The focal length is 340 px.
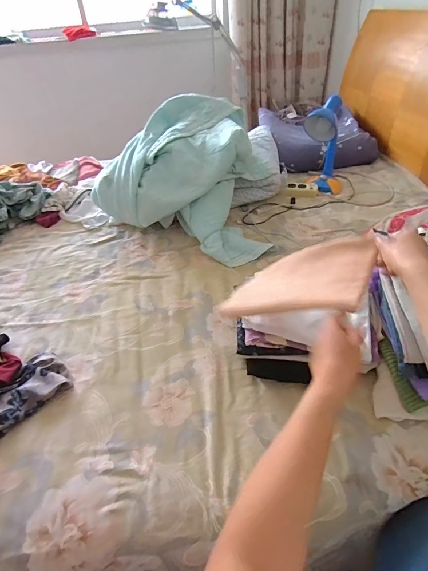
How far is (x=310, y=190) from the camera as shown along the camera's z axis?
1411 mm

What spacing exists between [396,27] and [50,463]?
1956mm

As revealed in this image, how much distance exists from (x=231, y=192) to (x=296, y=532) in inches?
42.14

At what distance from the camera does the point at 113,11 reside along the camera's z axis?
225.9cm

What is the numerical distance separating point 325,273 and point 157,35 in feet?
7.511

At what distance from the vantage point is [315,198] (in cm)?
141.1

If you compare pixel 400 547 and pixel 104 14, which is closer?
pixel 400 547

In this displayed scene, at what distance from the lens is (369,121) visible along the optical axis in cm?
165.8

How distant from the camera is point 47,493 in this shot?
2.006 ft

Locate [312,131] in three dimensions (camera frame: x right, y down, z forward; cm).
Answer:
(35.7, -56.2, 125.3)

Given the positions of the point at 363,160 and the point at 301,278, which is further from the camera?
the point at 363,160

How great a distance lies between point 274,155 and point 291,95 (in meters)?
1.244

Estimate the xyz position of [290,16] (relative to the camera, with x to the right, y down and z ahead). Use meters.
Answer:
(0.472, -1.660, 2.125)

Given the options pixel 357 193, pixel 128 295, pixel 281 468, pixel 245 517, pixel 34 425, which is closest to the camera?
pixel 245 517

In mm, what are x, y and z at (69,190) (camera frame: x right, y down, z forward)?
(-612, -403, 1456)

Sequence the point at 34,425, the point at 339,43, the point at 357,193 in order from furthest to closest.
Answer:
1. the point at 339,43
2. the point at 357,193
3. the point at 34,425

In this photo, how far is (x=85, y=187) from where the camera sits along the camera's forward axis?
1.496 metres

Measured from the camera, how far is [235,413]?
0.702 m

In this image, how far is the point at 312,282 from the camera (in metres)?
0.616

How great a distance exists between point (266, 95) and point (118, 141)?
1.159m

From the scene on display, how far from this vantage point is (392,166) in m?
1.504

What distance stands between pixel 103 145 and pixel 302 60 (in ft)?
5.063

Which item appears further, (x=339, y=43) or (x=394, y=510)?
(x=339, y=43)
